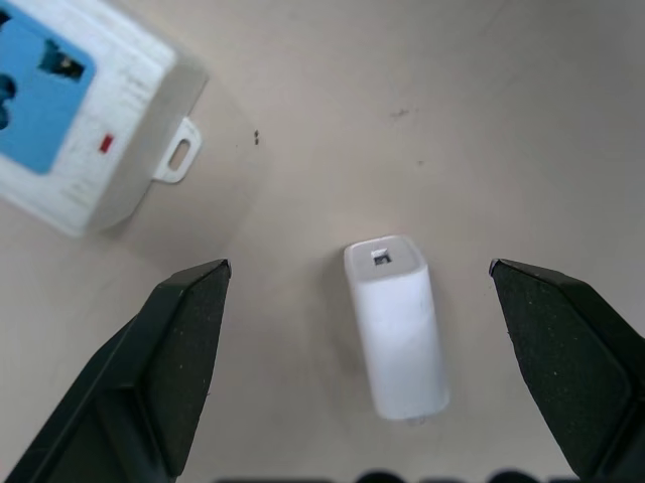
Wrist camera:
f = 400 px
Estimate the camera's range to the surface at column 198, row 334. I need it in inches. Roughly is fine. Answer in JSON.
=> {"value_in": 3}
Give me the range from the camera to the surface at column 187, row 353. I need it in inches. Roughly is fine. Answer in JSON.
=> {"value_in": 3}
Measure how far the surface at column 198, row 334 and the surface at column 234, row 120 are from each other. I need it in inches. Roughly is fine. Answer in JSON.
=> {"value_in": 3}
